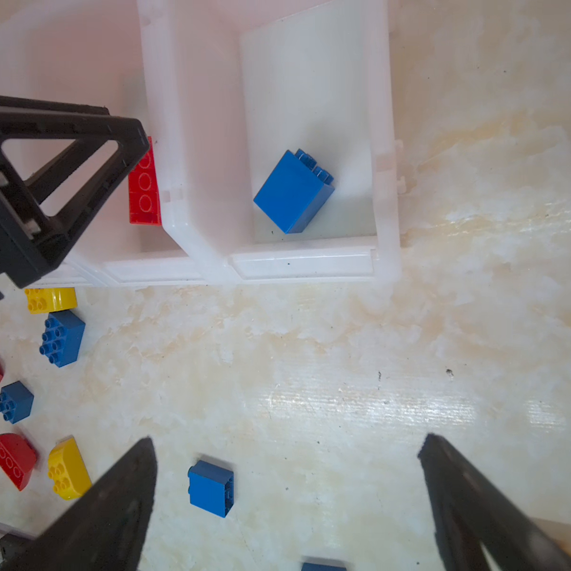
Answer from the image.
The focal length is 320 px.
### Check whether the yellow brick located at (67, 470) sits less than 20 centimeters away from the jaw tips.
No

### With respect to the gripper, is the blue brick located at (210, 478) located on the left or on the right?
Left

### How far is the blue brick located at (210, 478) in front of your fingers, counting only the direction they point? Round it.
12 centimeters

